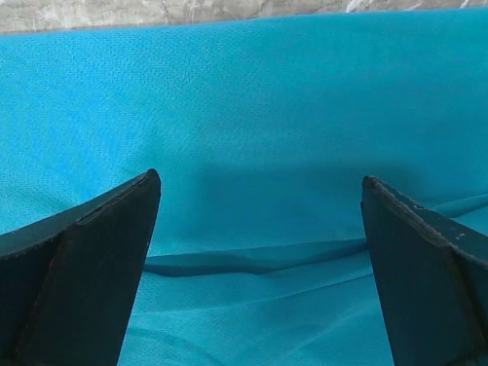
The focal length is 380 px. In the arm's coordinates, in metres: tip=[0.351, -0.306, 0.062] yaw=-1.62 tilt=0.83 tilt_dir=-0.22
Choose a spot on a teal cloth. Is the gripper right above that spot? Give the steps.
Teal cloth: pixel (261, 120)
Spot straight below the gripper: (249, 169)
Error right in the image ≈ 0.006 m
Error up in the image ≈ 0.023 m
Image right, in the arm's axes = (cos(yaw), sin(yaw)) = (cos(-1.62), sin(-1.62)) = (-0.049, -0.999)
Image up, in the arm's axes = (-sin(yaw), cos(yaw)) = (0.999, -0.049)
Move = error right · image right + error up · image up = 0.006 · (-0.049, -0.999) + 0.023 · (0.999, -0.049) = (0.023, -0.007) m
Target = tip + move = (0.351, -0.306) + (0.023, -0.007) = (0.374, -0.313) m
Length of the move = √(0.023² + (-0.007)²) = 0.024 m
Lined up (within 0.02 m)? 0.024 ≥ 0.02, so no
